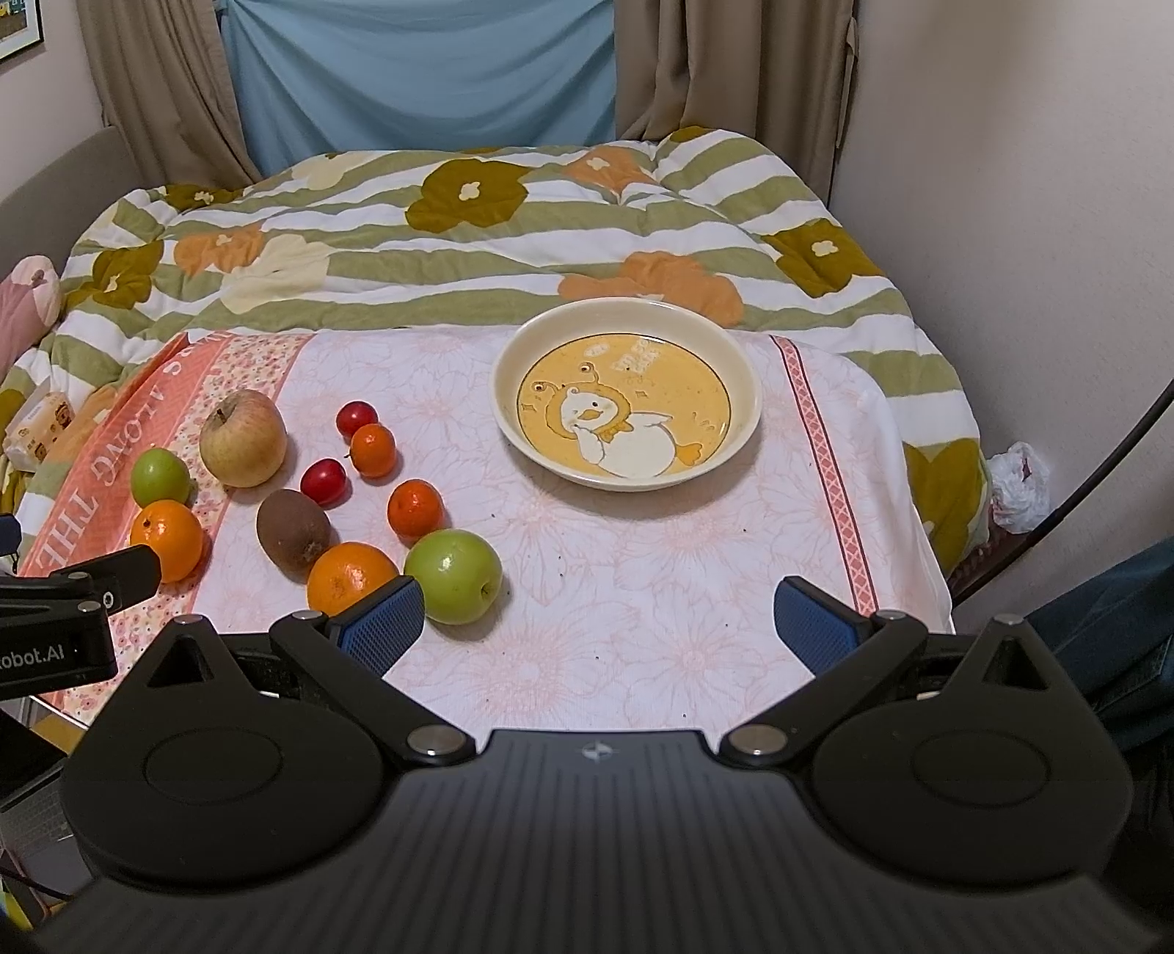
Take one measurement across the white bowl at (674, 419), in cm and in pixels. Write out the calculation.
Real size: about 19.4 cm
Opposite edges: (492, 394), (761, 394)
Size in pixels = 761 - 492 = 269 px
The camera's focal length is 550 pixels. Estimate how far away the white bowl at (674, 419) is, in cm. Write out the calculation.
Distance from the camera = focal length * real size / size in pixels = 550 * 19.4 / 269 = 39.7 cm
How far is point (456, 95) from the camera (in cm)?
128.6
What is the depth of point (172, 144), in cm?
106.8
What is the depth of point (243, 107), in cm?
116.3
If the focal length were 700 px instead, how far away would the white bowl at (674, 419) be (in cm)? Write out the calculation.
Distance from the camera = focal length * real size / size in pixels = 700 * 19.4 / 269 = 50.5 cm
